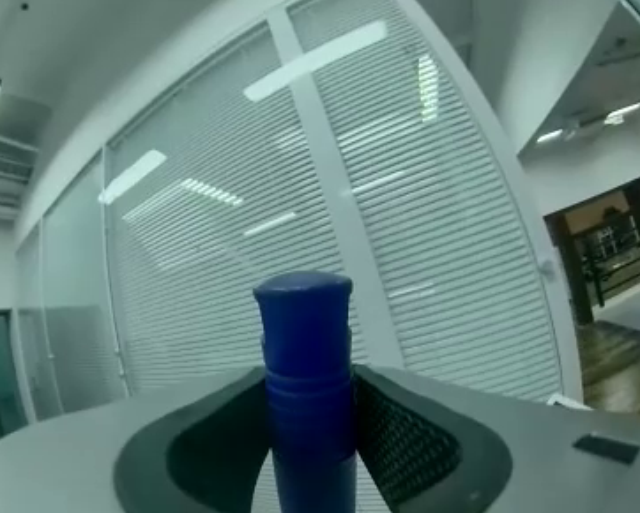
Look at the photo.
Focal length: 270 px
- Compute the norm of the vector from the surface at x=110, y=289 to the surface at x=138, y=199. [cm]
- 50.0 cm.
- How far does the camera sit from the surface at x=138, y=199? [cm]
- 113.5 cm.
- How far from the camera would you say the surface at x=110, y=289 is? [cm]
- 116.5 cm.
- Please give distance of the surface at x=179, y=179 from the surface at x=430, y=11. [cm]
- 304.1 cm.
